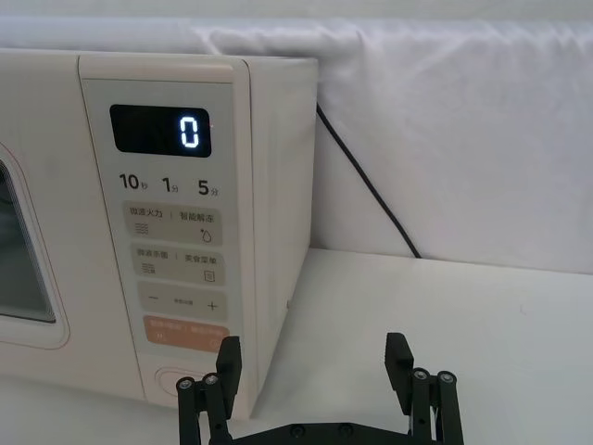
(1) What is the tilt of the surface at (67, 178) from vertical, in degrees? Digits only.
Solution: 1
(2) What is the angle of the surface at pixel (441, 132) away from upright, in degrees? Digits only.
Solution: 2
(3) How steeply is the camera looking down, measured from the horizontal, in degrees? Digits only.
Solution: 25
